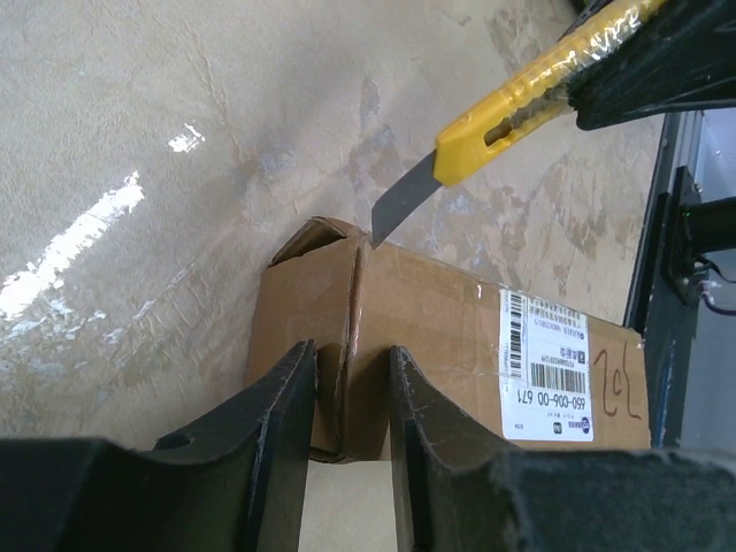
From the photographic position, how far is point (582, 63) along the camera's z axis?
123 mm

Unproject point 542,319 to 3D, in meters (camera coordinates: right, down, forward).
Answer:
(0.078, 0.019, 0.210)

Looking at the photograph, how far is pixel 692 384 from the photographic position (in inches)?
20.74

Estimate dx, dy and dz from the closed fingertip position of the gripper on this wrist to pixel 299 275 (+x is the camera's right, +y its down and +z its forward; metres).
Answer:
(-0.021, -0.026, 0.023)

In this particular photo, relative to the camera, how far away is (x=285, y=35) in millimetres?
222

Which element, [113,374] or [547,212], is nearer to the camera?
[113,374]

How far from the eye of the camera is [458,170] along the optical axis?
13.8 centimetres

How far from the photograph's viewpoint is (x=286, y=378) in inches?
4.25

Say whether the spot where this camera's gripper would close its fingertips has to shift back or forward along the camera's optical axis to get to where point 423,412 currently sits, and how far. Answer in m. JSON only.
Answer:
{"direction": "back", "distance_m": 0.059}

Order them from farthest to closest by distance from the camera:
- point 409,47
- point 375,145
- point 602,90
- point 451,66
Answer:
1. point 451,66
2. point 409,47
3. point 375,145
4. point 602,90

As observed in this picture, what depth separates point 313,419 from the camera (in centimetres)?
13.4

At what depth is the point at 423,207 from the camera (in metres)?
0.272

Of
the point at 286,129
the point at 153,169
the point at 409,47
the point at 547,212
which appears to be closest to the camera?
the point at 153,169

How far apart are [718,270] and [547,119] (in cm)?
58.1

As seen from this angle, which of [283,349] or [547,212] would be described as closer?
[283,349]

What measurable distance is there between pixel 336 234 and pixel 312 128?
8.7 centimetres

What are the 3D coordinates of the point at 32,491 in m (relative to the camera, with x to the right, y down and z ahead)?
(-0.024, 0.015, 0.031)

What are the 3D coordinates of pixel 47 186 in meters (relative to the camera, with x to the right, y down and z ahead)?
(-0.112, -0.032, 0.151)

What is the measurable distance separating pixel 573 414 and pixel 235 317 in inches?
6.46

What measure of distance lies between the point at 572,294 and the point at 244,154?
29.6 centimetres

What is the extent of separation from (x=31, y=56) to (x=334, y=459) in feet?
0.555

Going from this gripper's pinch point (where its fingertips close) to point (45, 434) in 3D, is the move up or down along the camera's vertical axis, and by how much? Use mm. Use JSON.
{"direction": "down", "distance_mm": 25}

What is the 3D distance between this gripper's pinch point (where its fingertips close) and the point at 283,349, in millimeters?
32

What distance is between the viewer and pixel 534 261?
347 mm

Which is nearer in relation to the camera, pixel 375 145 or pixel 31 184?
pixel 31 184

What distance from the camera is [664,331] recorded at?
0.494 m

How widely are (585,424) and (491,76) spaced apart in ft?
0.845
